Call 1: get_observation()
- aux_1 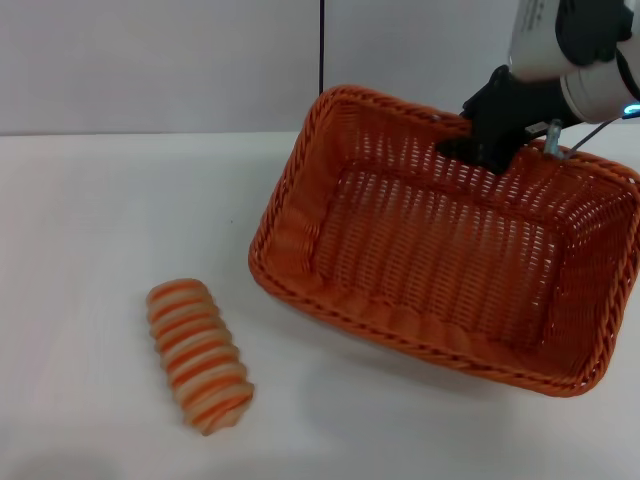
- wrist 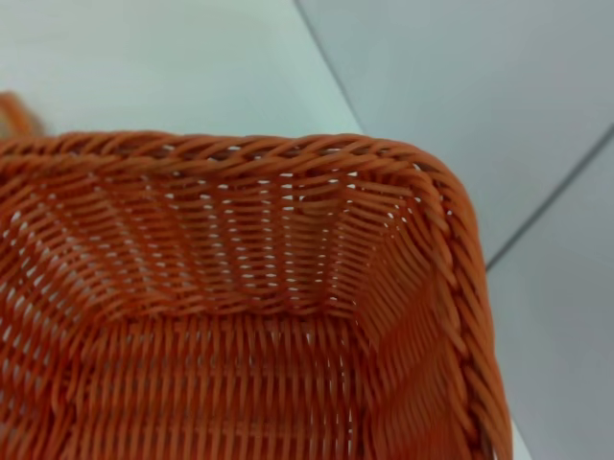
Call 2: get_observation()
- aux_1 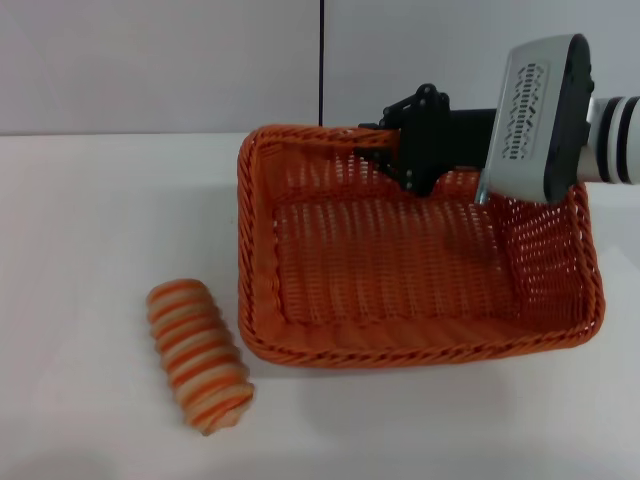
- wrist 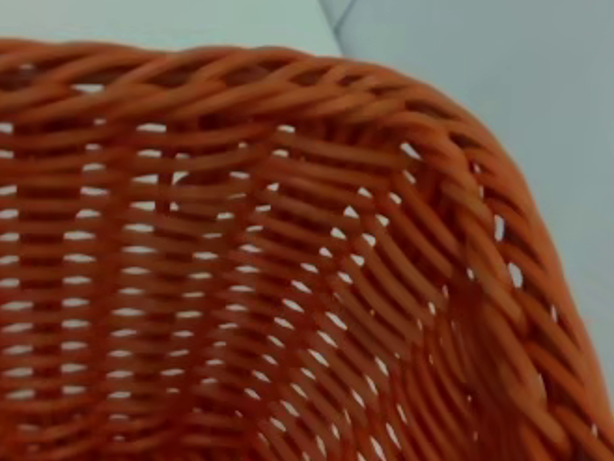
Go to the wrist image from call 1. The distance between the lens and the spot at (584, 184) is 25.4 cm.
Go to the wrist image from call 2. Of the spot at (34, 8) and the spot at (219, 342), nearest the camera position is the spot at (219, 342).
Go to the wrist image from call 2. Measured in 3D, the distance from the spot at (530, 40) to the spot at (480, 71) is 3.3 cm.
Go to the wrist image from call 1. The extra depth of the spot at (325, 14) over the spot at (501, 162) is 16.1 cm.
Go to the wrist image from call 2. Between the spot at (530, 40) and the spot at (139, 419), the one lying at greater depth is the spot at (530, 40).
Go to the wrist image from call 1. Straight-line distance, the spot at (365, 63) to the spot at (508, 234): 17.7 cm.
